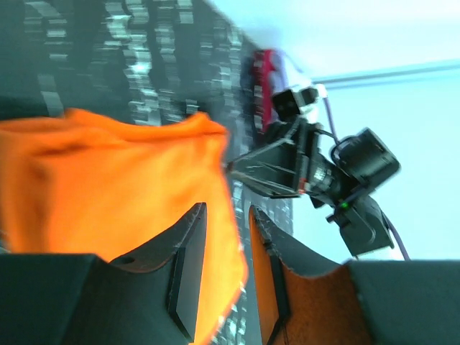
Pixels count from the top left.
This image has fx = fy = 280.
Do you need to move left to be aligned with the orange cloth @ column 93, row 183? yes
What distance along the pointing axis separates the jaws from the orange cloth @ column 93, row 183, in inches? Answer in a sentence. The approach depth from the fingertips to the orange cloth @ column 93, row 183 is about 1.0 in.
